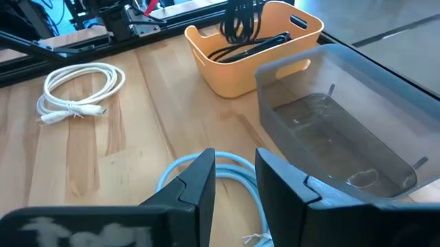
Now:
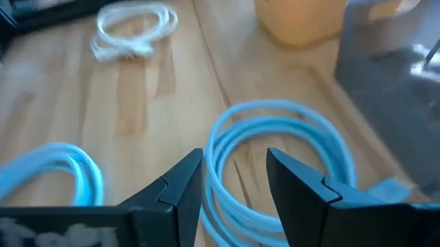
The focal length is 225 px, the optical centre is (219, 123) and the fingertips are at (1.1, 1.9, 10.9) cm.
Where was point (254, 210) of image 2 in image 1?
out of view
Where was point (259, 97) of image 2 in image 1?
[201, 147]
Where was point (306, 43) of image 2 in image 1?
[237, 95]
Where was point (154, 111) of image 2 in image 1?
[105, 169]
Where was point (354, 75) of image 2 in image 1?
[272, 123]
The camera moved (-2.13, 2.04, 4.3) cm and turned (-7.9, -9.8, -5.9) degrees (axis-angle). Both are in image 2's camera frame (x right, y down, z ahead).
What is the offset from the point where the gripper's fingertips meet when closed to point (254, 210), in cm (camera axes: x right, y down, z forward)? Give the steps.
Match in image 1: out of view, so can't triangulate
Depth by eye ≈ 17.9 cm
Right of the camera = (x − centre x) × depth ÷ focal length = (254 − 219) × 17.9 ÷ 225 = 2.8 cm
Down from the camera = (y − centre y) × depth ÷ focal length = (210 − 123) × 17.9 ÷ 225 = 6.9 cm
Offset = (right, down, depth) − fingertips = (2.8, 6.9, 17.9) − (1.1, 1.9, 10.9) = (1.7, 5.0, 7.0) cm
Between the fingers? no
